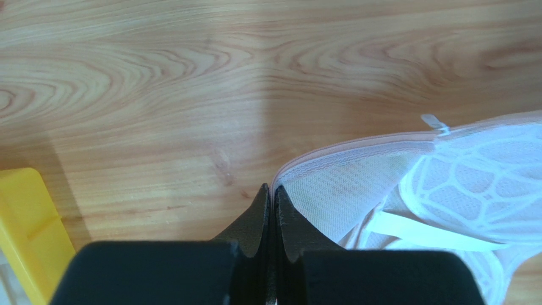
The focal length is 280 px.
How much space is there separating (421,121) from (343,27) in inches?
4.21

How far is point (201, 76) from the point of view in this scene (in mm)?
226

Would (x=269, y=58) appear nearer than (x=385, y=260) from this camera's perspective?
No

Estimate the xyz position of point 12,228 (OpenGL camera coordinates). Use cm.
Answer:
(-20.1, -5.6, -20.9)

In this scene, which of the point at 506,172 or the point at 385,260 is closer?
the point at 385,260

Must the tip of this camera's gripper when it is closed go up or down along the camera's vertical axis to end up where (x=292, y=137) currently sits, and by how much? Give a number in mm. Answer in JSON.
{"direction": "up", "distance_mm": 35}

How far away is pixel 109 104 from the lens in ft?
0.765

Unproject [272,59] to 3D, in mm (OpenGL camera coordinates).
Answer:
(-2, 77, -221)

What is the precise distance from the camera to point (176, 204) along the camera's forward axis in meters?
0.268

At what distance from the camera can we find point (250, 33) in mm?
214

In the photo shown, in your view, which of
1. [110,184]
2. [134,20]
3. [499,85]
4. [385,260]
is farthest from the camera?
[110,184]

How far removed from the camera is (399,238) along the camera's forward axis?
0.271 m

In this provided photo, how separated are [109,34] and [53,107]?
0.084 meters

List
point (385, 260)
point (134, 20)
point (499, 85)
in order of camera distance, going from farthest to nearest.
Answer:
point (499, 85) → point (134, 20) → point (385, 260)

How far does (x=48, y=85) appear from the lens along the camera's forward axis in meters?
0.227

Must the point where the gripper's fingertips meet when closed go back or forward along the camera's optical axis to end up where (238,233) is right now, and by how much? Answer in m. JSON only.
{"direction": "back", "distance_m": 0.066}

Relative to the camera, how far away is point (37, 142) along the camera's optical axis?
24.5cm

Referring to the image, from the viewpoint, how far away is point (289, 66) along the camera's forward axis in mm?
223

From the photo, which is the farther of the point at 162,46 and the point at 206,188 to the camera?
the point at 206,188

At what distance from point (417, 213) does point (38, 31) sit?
35.7 cm

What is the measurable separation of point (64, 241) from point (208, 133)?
0.184m

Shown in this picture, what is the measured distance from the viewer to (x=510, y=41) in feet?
0.714

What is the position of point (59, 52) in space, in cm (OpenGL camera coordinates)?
(-17.3, 8.3, -21.8)

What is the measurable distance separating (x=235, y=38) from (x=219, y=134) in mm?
81

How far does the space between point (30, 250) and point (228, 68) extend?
8.68 inches

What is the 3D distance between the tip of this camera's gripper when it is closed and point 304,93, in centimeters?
11.1

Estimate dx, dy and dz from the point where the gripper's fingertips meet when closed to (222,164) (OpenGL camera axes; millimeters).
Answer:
(-47, 11, -104)
